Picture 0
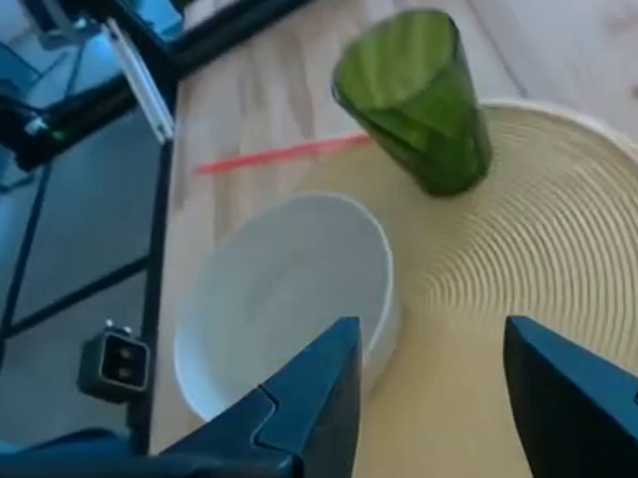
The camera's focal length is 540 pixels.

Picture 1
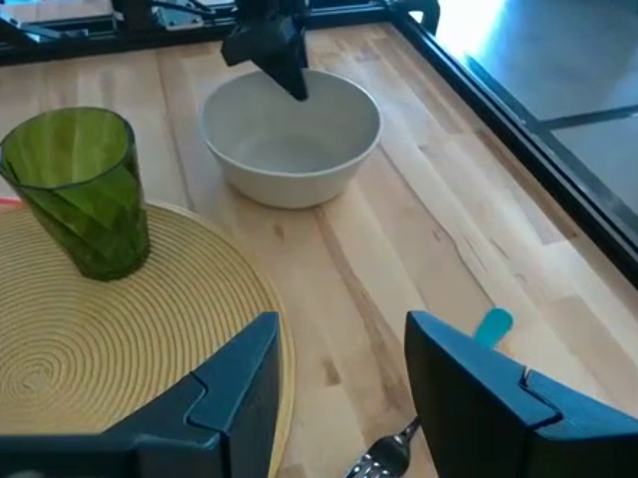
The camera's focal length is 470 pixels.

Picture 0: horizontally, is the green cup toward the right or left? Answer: right
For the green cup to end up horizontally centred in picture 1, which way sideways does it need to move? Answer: right
